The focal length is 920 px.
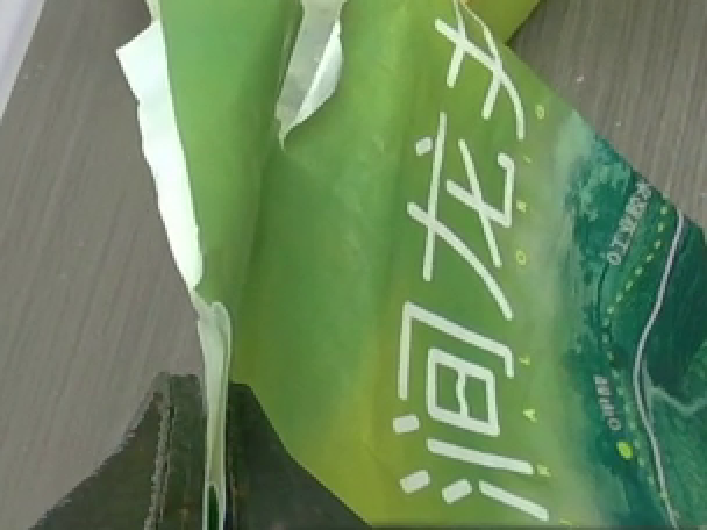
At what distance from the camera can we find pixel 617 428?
250 millimetres

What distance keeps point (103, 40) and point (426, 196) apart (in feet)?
1.383

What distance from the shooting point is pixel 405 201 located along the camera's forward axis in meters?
0.200

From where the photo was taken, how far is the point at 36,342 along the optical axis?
0.512 m

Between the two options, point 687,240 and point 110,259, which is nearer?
point 687,240

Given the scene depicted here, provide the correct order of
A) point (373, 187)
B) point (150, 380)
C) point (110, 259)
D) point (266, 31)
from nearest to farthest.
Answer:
point (266, 31)
point (373, 187)
point (150, 380)
point (110, 259)

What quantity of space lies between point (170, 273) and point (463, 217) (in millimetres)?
294

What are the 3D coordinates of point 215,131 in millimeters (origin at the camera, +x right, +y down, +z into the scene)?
(-21, -20, 139)

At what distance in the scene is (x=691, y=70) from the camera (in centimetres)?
39.9

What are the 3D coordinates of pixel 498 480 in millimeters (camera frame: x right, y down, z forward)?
(31, 47, 205)

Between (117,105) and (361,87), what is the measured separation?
0.384 meters

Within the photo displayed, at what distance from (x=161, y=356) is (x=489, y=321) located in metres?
0.283

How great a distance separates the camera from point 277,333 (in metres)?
0.167

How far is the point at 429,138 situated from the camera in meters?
0.211

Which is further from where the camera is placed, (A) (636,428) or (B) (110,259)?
(B) (110,259)

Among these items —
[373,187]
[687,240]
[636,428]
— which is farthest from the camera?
[687,240]

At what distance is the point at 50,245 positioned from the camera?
1.750ft

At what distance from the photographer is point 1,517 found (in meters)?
0.483

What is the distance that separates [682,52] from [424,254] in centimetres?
24.8

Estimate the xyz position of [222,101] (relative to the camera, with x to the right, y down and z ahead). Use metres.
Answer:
(-0.021, -0.025, 0.141)

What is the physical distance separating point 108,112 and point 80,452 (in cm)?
20.7

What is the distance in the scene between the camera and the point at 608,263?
0.857ft
